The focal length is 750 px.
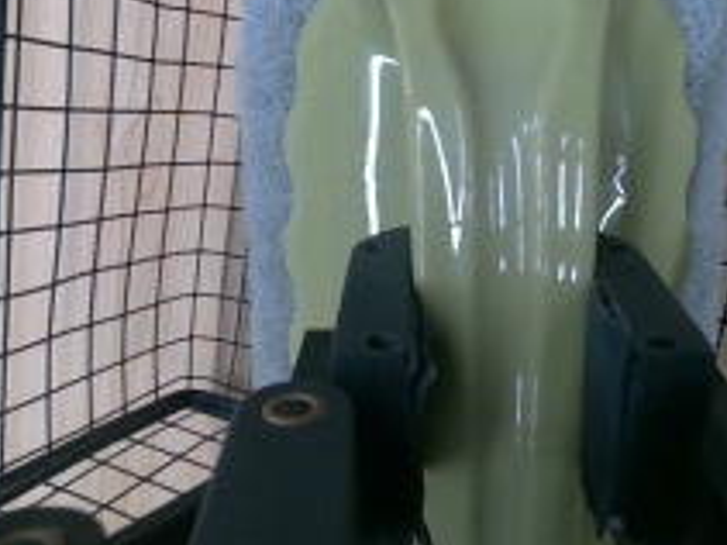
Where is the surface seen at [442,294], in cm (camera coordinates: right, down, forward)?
(0.9, 0.3, 8.6)

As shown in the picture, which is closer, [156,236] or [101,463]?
[156,236]

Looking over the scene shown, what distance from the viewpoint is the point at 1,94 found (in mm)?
146

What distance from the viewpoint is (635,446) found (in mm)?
76

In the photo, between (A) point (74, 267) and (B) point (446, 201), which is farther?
(A) point (74, 267)

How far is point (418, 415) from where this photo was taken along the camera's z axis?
0.083 meters

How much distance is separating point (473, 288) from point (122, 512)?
0.211 metres

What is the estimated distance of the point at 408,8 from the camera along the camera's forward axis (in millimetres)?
84

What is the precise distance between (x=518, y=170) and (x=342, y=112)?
1.01 inches

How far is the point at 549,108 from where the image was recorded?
0.268 ft

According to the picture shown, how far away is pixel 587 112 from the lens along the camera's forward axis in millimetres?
81

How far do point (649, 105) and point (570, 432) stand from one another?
1.70 inches

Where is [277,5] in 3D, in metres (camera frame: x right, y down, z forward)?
(-0.013, -0.040, 0.112)

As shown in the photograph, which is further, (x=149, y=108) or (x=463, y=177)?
(x=149, y=108)

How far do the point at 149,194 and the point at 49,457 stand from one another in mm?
82

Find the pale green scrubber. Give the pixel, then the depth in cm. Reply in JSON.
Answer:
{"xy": [494, 181], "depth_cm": 8.3}

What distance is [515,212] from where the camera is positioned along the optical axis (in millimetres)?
83

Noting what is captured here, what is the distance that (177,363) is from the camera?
23.8 centimetres
